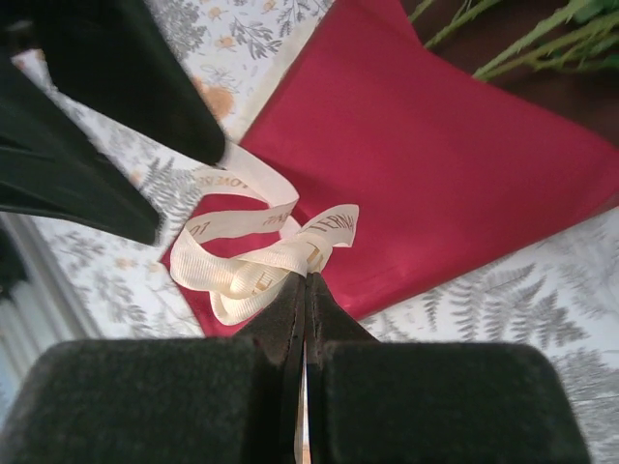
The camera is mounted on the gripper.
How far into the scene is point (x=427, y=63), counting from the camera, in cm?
30.8 cm
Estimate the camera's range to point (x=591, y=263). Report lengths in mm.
296 mm
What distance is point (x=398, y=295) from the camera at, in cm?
30.7 cm
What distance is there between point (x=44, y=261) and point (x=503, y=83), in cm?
52.3 cm
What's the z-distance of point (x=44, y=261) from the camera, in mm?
440 mm
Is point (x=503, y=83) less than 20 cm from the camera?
no
